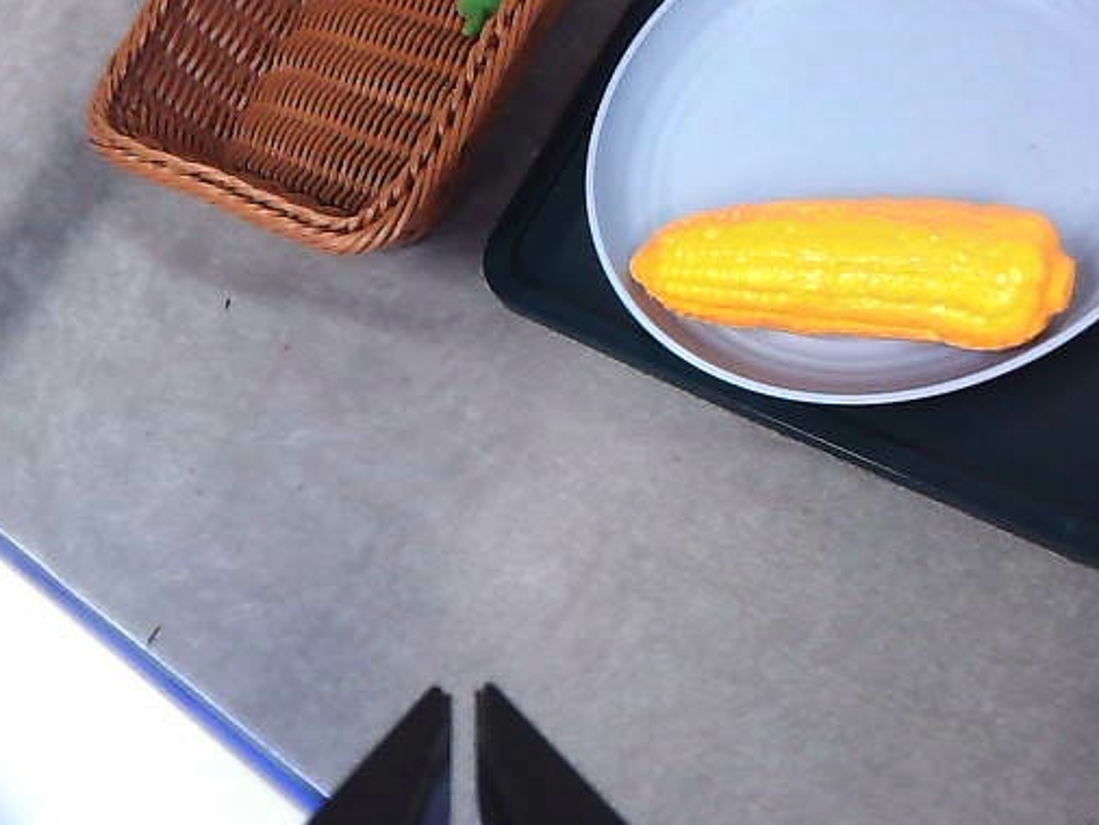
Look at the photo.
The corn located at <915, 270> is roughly 0.042 metres across.
